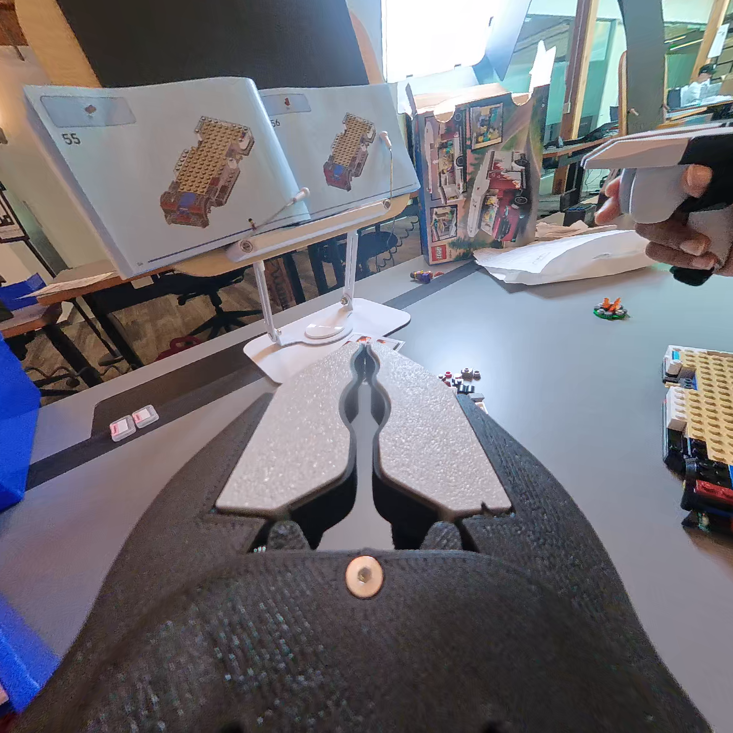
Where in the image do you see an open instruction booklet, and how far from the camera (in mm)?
[198, 166], 271 mm

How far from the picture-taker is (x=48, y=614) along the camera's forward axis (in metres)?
0.198

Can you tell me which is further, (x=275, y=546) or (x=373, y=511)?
(x=373, y=511)

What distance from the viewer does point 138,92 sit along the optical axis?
0.244m

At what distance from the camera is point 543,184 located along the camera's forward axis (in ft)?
16.373

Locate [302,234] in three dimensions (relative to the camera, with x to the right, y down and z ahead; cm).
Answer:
(-6.8, -14.2, 33.0)

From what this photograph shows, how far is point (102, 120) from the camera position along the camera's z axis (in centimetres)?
23.5

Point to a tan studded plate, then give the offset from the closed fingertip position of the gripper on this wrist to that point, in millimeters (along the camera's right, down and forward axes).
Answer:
(702, 416), offset (234, 44, 69)

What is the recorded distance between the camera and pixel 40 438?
1.213ft

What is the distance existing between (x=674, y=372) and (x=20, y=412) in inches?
26.88

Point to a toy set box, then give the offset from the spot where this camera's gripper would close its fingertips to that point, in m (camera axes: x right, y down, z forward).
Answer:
[476, 178], offset (0.207, -0.344, 0.433)

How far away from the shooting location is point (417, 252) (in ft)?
10.093

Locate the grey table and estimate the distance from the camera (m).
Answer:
[515,357], 0.341 m

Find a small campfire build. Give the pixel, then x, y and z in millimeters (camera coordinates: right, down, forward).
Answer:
[611,309], at (295, -69, 370)

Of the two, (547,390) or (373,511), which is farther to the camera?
(547,390)

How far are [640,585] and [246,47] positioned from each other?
0.515m

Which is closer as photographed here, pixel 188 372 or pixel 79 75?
pixel 79 75

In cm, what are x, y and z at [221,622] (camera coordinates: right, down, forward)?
(-2.1, 3.7, 4.5)

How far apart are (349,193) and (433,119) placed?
30.4 centimetres

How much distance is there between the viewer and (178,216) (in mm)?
271

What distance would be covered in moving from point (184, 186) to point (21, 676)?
33.4 centimetres

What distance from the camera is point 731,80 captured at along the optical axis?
180.72 inches

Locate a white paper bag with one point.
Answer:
(567, 257)
